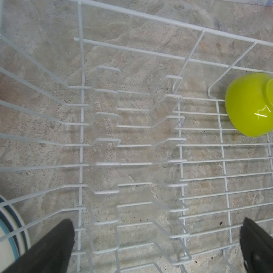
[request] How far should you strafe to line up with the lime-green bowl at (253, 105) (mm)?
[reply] Right by 153 mm.
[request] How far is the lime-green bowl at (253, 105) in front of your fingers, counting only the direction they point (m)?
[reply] 0.191 m.
